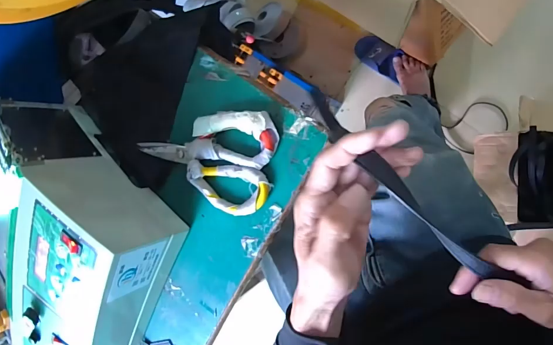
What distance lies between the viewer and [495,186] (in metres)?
0.656

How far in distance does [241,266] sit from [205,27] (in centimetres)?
30.0

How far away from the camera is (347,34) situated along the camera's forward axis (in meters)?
1.075

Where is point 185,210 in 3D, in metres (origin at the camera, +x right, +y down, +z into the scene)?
(-0.117, 0.047, 0.449)

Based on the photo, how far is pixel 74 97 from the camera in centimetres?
51.4

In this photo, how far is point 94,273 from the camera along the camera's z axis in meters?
0.337

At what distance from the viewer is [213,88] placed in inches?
16.44

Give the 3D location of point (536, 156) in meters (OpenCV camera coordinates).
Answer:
(0.522, -0.036, 0.596)

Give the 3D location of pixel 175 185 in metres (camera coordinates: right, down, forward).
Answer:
(-0.132, 0.016, 0.456)

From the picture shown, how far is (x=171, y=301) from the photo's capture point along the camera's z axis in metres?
0.473

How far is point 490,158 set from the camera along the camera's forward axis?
2.165ft

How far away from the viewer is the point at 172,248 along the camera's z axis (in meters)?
0.463

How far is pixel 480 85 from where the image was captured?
0.884 meters
